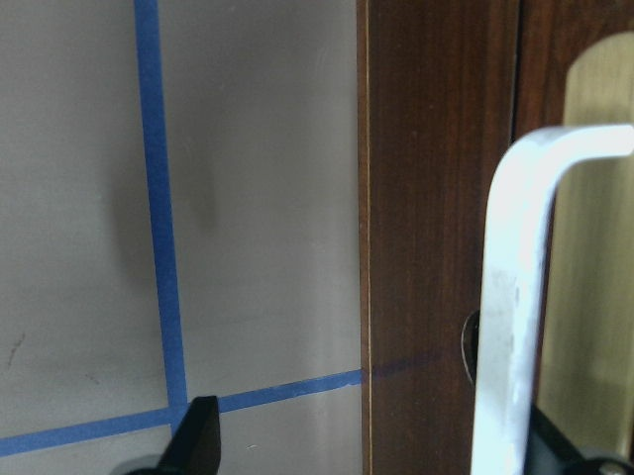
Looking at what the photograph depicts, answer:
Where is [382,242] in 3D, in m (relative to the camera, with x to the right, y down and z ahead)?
(0.033, 0.002, 0.240)

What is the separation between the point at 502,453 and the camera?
0.124m

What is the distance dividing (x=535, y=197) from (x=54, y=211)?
0.655 feet

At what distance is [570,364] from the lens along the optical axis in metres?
0.131

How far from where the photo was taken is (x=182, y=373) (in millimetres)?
247

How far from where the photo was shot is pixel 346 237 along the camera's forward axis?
26.5 cm

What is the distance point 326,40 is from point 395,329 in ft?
0.505

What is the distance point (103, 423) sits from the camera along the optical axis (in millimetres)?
237

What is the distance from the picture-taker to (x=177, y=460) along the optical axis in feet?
0.362

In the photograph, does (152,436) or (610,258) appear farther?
(152,436)

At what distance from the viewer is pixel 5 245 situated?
20.5cm

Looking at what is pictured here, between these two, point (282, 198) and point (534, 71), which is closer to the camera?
point (534, 71)

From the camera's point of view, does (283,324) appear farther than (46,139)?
Yes

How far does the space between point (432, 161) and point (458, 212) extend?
0.084 feet

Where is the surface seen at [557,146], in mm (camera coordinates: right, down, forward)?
(53, -21, 103)

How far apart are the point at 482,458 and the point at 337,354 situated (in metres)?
0.154

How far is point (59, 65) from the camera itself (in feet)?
0.651

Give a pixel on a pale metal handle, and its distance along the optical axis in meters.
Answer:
[510, 297], 0.113 meters
